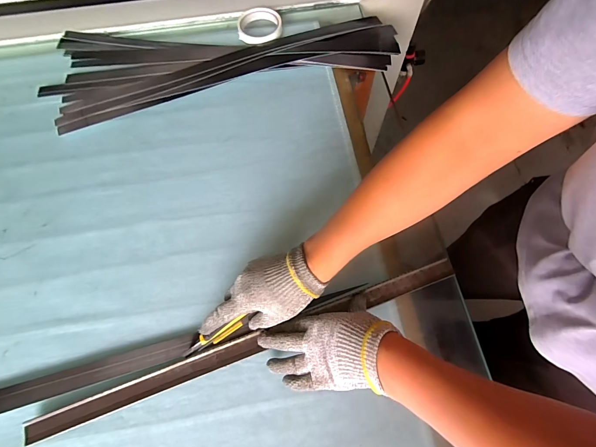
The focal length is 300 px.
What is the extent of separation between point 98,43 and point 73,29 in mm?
79

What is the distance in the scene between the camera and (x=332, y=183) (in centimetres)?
50.0

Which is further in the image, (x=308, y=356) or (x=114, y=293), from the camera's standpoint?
(x=114, y=293)

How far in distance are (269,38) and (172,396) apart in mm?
643

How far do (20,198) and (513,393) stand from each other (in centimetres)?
72.1

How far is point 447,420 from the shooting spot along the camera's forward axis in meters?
0.236

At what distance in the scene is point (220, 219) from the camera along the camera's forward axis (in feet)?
1.617

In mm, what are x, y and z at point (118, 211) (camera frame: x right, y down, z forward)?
(-292, -22, 509)

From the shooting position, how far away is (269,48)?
1.917ft

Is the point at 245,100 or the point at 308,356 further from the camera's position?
the point at 245,100

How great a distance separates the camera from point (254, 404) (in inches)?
15.86

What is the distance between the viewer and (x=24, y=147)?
56.5 cm

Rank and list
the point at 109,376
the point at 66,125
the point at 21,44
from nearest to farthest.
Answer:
the point at 109,376 < the point at 66,125 < the point at 21,44

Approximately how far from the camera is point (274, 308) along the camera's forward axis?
1.123 ft

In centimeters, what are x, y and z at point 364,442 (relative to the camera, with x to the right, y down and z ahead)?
(8.3, 26.9, 37.8)

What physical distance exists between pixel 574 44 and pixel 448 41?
202.4 centimetres

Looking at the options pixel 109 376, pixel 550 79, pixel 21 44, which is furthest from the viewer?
pixel 21 44

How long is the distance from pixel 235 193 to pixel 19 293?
34.4 cm

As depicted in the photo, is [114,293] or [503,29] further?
[503,29]

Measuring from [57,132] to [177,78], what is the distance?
233 mm

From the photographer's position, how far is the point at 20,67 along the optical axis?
0.635 meters

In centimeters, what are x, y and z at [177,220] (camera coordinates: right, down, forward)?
(-19.3, -0.7, 49.7)

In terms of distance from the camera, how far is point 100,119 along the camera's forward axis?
1.856 feet
